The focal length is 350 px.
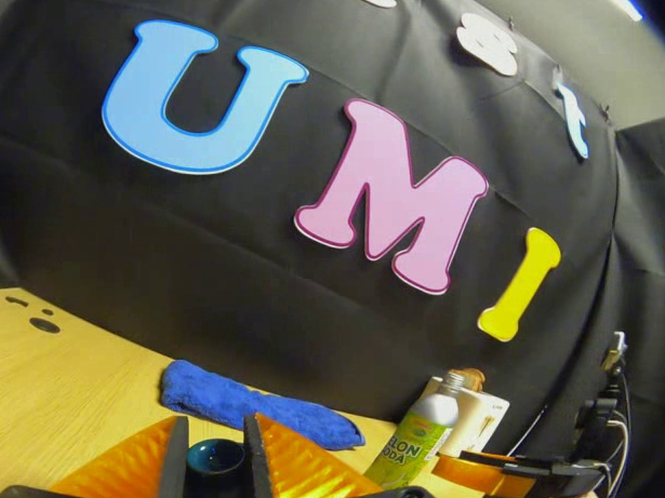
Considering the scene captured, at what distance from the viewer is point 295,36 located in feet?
2.159

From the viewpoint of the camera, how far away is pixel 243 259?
2.049 feet

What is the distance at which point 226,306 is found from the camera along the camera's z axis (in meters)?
0.625

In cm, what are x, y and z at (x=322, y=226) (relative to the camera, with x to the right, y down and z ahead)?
(-1.7, -4.8, 66.0)

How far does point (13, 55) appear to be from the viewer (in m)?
0.381

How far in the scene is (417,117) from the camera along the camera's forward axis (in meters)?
0.747

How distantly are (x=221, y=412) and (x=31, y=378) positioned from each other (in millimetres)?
255

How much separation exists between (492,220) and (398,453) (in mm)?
664

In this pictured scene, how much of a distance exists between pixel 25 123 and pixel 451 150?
0.922 meters

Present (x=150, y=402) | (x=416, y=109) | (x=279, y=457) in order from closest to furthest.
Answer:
(x=279, y=457)
(x=150, y=402)
(x=416, y=109)

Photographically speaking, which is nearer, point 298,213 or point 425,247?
point 298,213

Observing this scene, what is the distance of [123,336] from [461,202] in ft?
2.640

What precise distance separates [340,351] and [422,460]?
405 mm

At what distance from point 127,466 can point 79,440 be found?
0.235m

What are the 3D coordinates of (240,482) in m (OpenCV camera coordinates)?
(-0.025, 0.095, 0.096)

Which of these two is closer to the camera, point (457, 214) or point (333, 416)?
point (333, 416)

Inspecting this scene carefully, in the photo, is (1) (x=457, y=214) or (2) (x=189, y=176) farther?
(1) (x=457, y=214)

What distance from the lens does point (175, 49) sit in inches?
21.33

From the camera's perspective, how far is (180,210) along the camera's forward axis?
0.580 m

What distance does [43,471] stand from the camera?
0.135 m

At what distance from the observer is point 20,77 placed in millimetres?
406

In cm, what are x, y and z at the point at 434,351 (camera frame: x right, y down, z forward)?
(25.3, 26.2, 76.9)

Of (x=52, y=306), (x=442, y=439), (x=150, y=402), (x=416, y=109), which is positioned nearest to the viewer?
(x=442, y=439)
